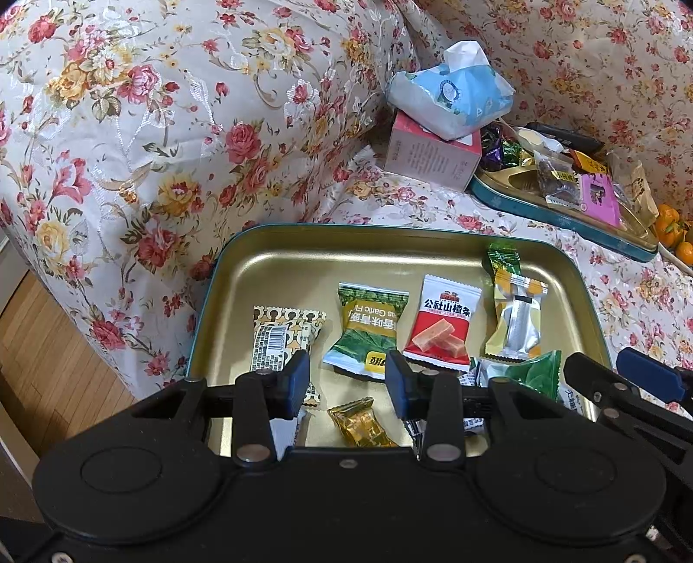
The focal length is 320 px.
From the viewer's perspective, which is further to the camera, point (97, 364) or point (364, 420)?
point (97, 364)

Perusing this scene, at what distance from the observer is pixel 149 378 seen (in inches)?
6.53

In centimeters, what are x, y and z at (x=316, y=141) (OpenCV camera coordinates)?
(-2.8, -11.6, 24.9)

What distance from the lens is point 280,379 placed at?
0.100 meters

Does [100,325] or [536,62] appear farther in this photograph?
[536,62]

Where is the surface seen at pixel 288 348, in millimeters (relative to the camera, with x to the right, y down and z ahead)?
(-40, 43, 202)

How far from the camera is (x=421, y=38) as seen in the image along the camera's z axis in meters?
0.322

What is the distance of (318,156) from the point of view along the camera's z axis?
27.1 cm

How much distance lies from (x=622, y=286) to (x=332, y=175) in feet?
1.207

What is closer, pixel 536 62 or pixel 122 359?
pixel 122 359

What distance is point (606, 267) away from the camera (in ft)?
0.924

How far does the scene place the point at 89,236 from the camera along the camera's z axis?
0.119 m

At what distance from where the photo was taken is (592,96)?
29.7 centimetres

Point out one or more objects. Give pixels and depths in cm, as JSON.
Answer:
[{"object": "gold tin tray", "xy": [303, 260], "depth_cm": 26.7}, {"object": "silver-yellow packet", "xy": [516, 321], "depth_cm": 22.5}, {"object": "gold candy", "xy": [360, 422], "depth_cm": 18.1}, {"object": "red packet", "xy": [442, 325], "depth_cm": 22.9}, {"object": "patterned packet", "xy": [282, 338], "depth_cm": 20.7}, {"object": "green garlic-pea packet", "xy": [368, 329], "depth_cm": 21.5}]

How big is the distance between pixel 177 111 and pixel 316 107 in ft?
0.367

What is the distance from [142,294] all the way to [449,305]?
0.686 ft

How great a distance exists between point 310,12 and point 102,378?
1.032 m

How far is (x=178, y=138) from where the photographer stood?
141 mm
